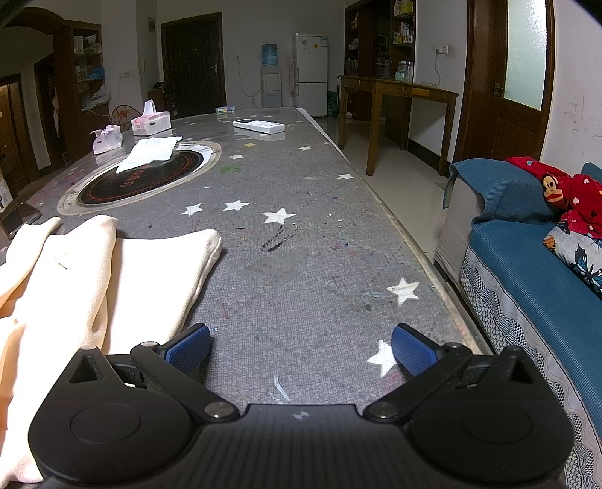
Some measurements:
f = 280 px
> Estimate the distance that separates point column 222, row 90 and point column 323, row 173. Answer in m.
Close to 4.692 meters.
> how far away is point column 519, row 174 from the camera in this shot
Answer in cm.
Close to 79.3 centimeters.
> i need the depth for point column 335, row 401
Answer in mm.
125 millimeters from the camera.
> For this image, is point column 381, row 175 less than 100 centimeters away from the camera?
no
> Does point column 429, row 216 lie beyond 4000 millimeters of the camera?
no
